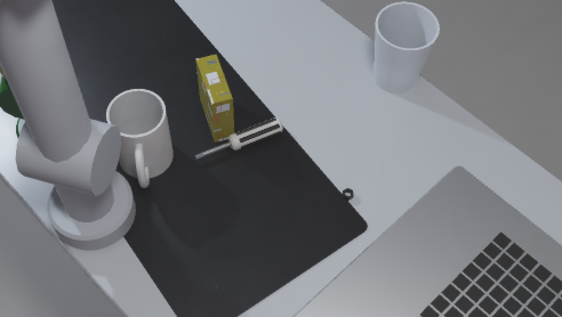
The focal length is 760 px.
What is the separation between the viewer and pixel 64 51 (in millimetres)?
662

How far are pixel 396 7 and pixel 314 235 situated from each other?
31.3 centimetres

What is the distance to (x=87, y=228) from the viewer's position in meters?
0.876

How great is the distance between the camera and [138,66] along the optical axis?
3.429ft

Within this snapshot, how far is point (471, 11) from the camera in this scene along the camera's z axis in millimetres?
2044

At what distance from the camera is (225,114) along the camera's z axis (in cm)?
93.8

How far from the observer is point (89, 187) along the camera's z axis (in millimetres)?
774

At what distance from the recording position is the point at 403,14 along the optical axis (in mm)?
992

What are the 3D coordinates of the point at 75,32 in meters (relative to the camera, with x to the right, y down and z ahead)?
(-0.291, -0.179, 1.074)

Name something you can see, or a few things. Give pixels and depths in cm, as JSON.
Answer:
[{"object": "cup", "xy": [403, 33], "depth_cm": 101.7}, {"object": "mug", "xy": [139, 120], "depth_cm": 95.8}, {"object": "screwdriver", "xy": [249, 136], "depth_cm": 96.5}]

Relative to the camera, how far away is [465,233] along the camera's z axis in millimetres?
914

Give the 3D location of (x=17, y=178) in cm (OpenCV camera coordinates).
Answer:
(-33.0, 2.5, 95.0)
